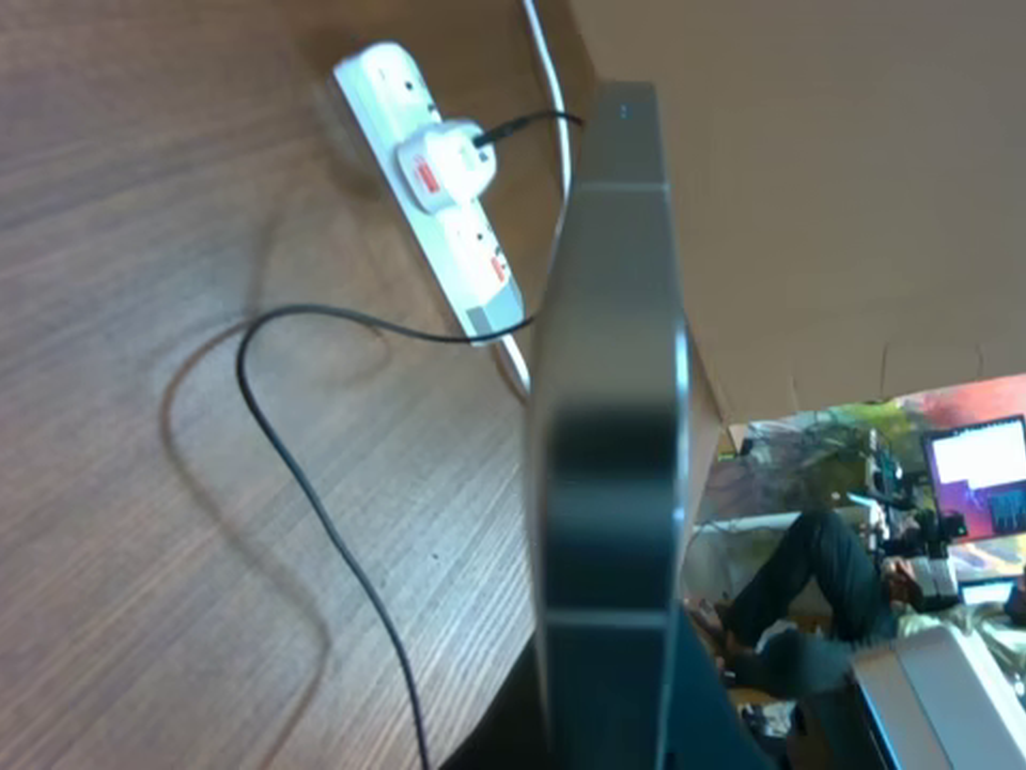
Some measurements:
* **estimated width of the white plug located at (447, 167):** 58 millimeters
* **lens-to-white plug located at (447, 167) distance:** 429 millimeters
